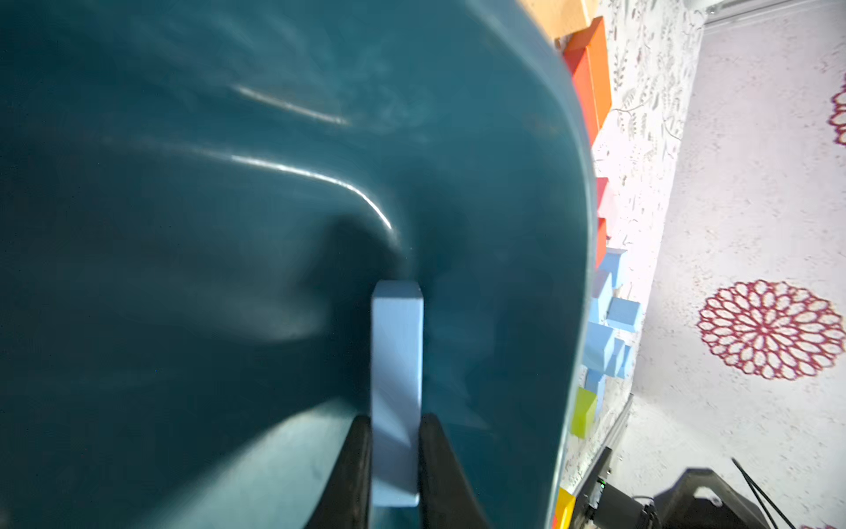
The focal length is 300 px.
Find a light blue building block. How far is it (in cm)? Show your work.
Pixel: (600, 311)
Edge pixels: (598, 323), (604, 270)
Span in the image = √((604 - 598)² + (323 - 270)²) = 53 px
True span ≈ 4.7 cm
Depth = focal length · true span / span in the image = 300 · 4.7 / 53 = 26.6 cm
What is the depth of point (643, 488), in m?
0.679
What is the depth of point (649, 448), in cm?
66.6
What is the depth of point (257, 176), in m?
0.072
